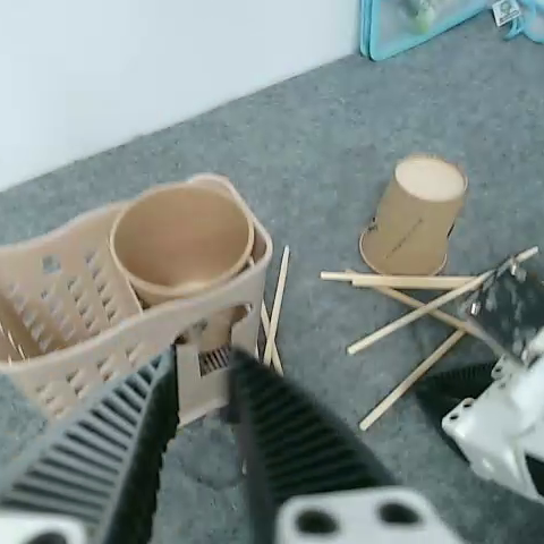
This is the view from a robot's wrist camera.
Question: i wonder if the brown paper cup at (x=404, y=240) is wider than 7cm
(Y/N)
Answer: N

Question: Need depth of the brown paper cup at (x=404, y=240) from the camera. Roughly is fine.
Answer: around 41cm

